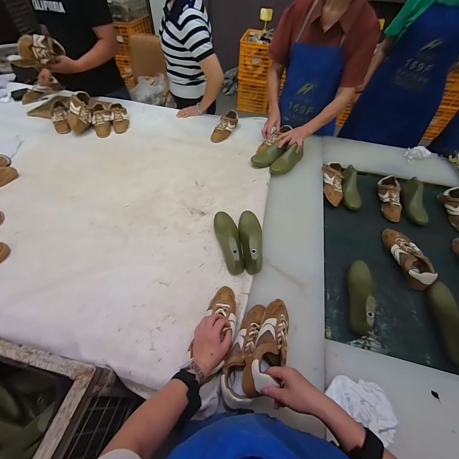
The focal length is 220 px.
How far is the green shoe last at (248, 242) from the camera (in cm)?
75.8
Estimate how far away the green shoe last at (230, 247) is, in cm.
75.7
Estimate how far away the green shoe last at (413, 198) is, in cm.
99.4
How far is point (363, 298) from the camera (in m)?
0.666
